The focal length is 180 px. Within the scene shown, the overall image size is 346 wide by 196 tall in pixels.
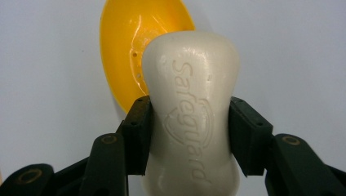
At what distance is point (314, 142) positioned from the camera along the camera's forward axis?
0.20 meters

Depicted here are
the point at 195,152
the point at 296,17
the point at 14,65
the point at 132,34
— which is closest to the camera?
the point at 195,152

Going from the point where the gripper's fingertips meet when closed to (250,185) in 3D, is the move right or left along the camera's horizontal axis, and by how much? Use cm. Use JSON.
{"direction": "right", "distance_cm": 7.3}

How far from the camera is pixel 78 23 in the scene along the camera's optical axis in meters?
0.19

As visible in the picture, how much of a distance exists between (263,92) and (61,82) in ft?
0.71

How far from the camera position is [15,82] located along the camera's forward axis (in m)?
0.18

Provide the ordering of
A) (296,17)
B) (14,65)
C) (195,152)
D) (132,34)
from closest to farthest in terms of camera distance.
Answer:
(195,152)
(132,34)
(14,65)
(296,17)

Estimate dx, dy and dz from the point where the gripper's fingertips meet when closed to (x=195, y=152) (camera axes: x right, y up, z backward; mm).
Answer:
(2, -19, 30)

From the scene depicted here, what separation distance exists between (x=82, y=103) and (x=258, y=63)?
0.20 metres

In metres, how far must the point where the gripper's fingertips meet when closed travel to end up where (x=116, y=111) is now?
0.10

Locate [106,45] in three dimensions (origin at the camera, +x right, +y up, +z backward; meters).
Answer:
(-0.052, 0.041, -0.138)

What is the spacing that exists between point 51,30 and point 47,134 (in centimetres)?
10.9

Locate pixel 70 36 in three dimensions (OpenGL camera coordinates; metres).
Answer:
(-0.109, 0.065, -0.188)

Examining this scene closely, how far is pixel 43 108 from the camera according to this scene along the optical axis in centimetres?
17.6

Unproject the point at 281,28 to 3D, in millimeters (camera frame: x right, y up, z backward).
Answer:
(129, 82, -210)

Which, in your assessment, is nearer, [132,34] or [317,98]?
[132,34]

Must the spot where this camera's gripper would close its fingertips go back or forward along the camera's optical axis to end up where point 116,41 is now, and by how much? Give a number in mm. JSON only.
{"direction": "forward", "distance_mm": 31}

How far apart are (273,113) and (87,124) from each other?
0.20 metres

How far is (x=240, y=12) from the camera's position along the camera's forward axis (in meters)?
0.21

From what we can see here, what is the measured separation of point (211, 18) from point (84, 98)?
16.6cm

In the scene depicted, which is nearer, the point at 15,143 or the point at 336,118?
the point at 15,143

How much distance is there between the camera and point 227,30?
0.20 metres

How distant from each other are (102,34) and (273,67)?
0.18 meters

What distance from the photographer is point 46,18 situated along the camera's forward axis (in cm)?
18.8

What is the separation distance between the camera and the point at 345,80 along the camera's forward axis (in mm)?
208

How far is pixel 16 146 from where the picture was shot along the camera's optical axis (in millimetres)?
170

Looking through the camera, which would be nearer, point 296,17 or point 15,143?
point 15,143
